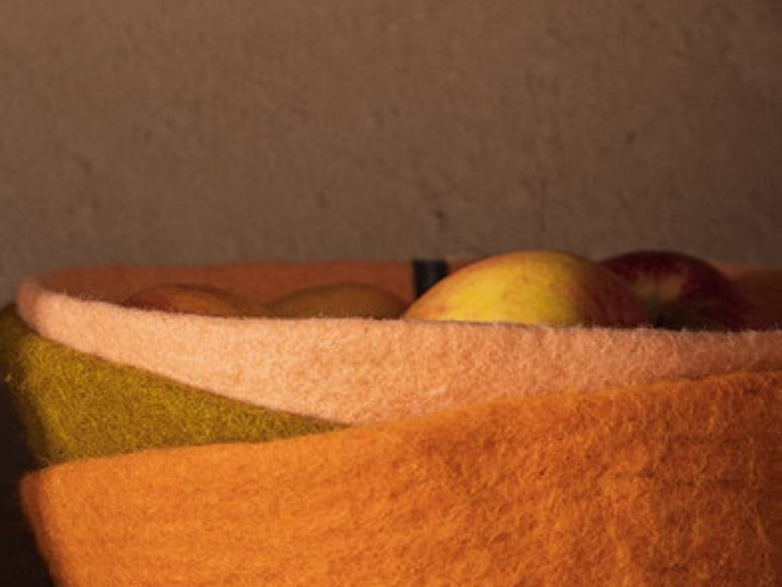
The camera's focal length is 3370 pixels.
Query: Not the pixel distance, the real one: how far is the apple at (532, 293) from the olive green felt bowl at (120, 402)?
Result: 5.2 inches
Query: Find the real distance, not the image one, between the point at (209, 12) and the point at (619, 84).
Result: 6.3 inches
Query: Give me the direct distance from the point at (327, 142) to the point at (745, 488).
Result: 13.4 inches
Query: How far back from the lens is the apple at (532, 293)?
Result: 41.3 inches
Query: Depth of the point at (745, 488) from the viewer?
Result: 38.8 inches
